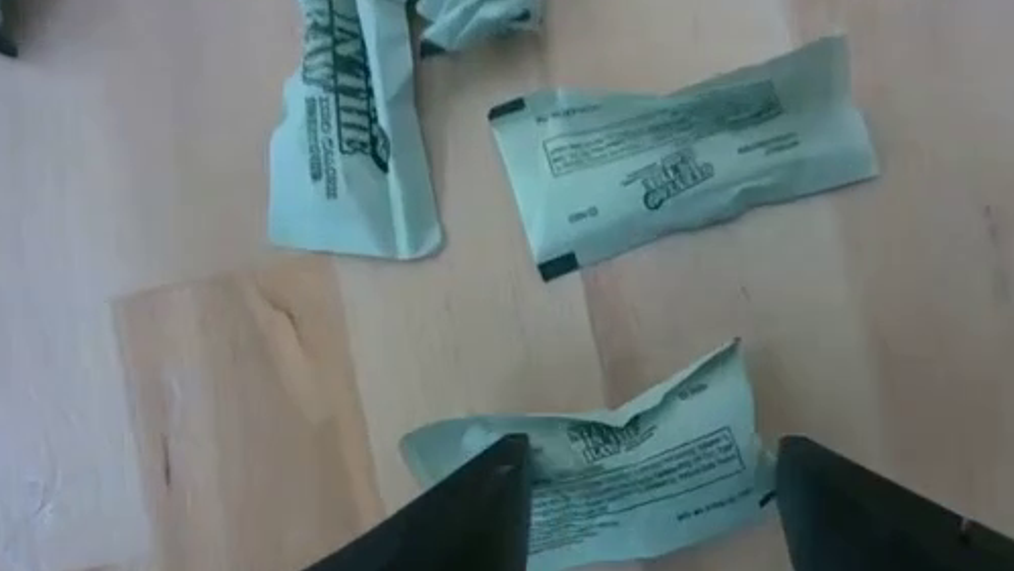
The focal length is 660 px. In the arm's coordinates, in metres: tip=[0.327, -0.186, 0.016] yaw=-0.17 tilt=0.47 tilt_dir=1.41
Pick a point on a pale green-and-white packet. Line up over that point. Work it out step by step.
Pale green-and-white packet: at (653, 468)
Where the gripper would land: (657, 463)
Gap right in the picture ≈ -0.001 m
Gap up in the picture ≈ -0.001 m
Picture right, in the arm's axes = (cos(yaw), sin(yaw)) = (cos(-0.17), sin(-0.17)) = (0.986, -0.169)
Picture up, in the arm's axes = (-sin(yaw), cos(yaw)) = (0.169, 0.986)
Move = gap right · picture right + gap up · picture up = -0.001 · (0.986, -0.169) + (-0.001) · (0.169, 0.986) = (-0.001, -0.001) m
Target = tip + move = (0.327, -0.186) + (-0.001, -0.001) = (0.326, -0.187) m
Length of the move = √((-0.001)² + (-0.001)²) = 0.001 m
Lined up already (within 0.02 m)? 0.001 < 0.02, so yes
